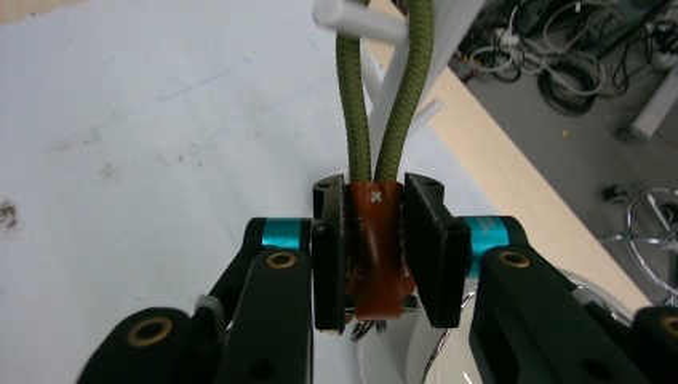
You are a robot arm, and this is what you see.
Is point (579, 92) nearer the camera than point (533, 308) is? True or false?
False
For the log: distance between point (397, 192) and point (485, 188) in inches?
Best guess: 10.6 inches.
From point (579, 92), how far is point (533, 308) in inches?
Somewhere around 58.7 inches.
Point (239, 55) from point (117, 210), distance in inches?
They're about 7.0 inches apart.
Camera-to-point (397, 192) range in inches?
3.8 inches from the camera.
What's the distance to point (117, 210) from the camera position in inches?
I'd say 10.4 inches.
Please report the distance between the lens and point (88, 16). (Unit: inches)
I'd say 12.8 inches.
So is point (239, 55) further from the camera than 21 inches, would you say? True or false?
False
